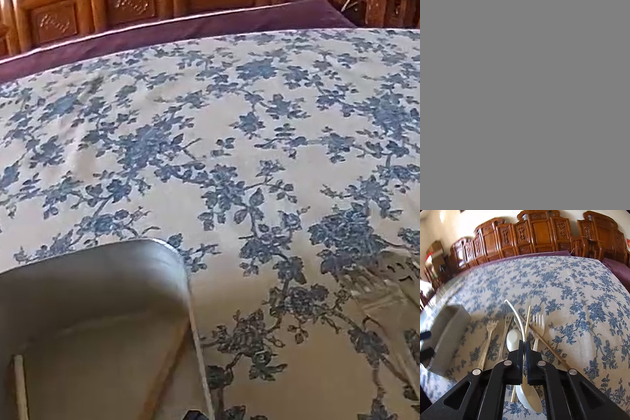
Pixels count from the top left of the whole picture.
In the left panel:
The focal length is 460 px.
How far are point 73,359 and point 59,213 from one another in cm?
14.2

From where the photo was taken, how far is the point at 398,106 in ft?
1.44

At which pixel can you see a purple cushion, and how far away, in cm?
(106, 46), 105.7 cm

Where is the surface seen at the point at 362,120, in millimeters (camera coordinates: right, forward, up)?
(139, 416, 87)

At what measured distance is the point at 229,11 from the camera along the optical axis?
1.17 metres

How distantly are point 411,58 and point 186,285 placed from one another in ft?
1.60

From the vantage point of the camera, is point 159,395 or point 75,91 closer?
point 159,395

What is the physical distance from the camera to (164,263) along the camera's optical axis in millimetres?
231

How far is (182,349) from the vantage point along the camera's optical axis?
0.24m

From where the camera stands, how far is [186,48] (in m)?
0.62

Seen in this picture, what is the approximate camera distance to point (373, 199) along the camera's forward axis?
322 mm

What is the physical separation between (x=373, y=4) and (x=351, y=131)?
749mm

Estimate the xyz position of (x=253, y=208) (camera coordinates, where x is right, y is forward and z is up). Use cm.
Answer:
(3.1, 32.9, 0.1)

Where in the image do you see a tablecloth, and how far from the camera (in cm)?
(211, 163), 37.2 cm

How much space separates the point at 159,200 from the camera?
34.8 cm

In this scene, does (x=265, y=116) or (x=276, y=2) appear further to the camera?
(x=276, y=2)

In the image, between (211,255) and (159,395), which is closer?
(159,395)

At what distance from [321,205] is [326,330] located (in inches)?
4.29

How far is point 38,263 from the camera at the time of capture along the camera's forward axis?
233mm
